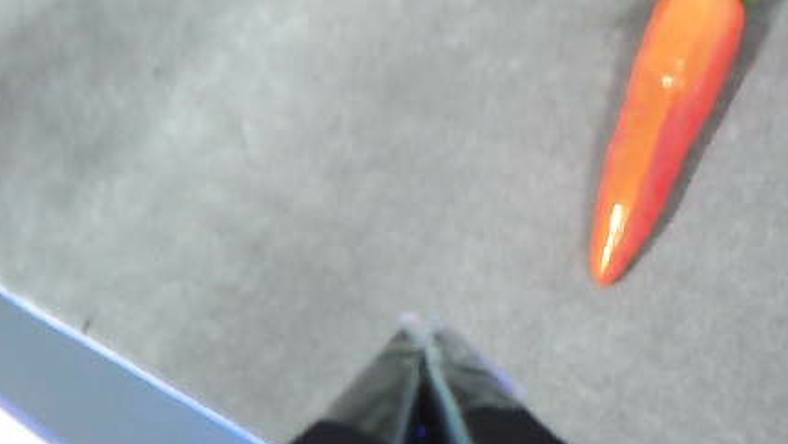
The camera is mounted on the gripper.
Before grasping the carrot @ column 688, row 50, does the gripper need to go left? Return a boolean. False
If the gripper moves 20 inches in the direction it points, is it still short of the carrot @ column 688, row 50, or not? Return a boolean. False
